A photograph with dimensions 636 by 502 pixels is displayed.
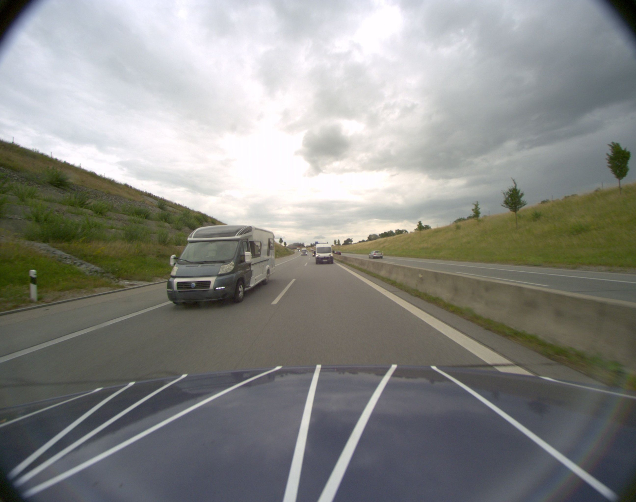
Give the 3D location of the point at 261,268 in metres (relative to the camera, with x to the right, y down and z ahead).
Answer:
(-2.50, 0.65, 9.62)

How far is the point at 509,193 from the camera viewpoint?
2927 centimetres

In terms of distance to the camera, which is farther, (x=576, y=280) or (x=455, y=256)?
(x=455, y=256)

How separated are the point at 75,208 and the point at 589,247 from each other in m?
43.0

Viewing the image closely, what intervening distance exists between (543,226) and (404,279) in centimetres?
2794

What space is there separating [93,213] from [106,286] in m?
18.9

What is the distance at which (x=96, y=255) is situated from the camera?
42.3 feet

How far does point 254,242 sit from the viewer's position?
28.7ft

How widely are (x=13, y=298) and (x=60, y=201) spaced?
2240 centimetres

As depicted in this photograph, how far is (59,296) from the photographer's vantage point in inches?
340

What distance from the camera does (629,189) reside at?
2321 cm

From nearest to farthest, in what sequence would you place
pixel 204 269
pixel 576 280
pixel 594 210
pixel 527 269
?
pixel 204 269 → pixel 576 280 → pixel 527 269 → pixel 594 210

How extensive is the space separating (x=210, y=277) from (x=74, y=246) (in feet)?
42.9

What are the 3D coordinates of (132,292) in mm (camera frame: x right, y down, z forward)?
(-8821, 1845, 10563)

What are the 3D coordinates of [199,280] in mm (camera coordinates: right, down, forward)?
(-3422, 770, 6404)

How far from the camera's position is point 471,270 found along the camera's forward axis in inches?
653

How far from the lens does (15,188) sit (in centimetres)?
1834

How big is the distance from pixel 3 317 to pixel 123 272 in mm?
6764

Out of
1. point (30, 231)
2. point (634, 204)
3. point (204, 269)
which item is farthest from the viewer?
point (634, 204)

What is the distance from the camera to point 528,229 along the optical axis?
2720cm

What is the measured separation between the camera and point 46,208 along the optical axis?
55.5 feet

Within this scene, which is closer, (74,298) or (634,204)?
(74,298)

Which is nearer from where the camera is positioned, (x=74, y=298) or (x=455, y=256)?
(x=74, y=298)
